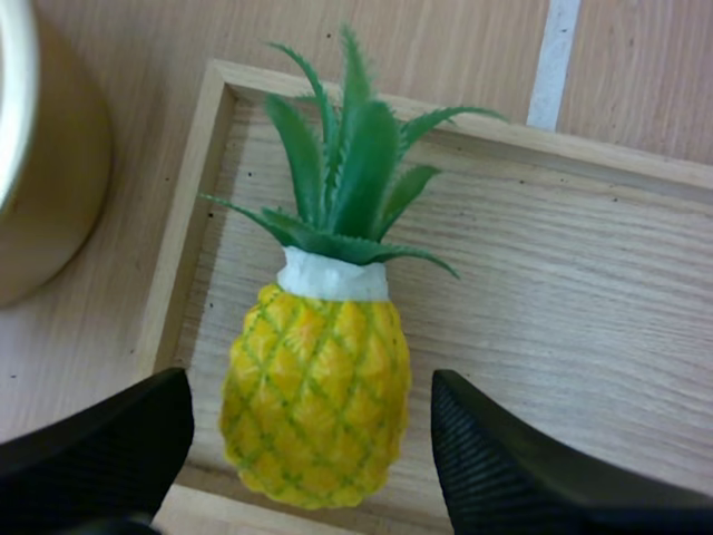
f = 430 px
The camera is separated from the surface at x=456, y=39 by 17.8 cm.
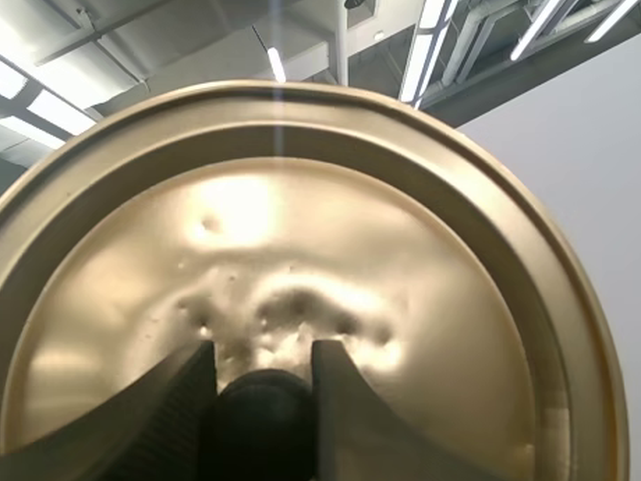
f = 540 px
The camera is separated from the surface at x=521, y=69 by 459.0 cm.
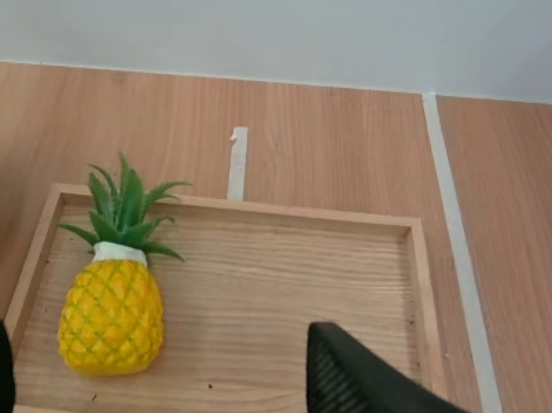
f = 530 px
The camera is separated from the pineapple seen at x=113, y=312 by 26.9 cm.
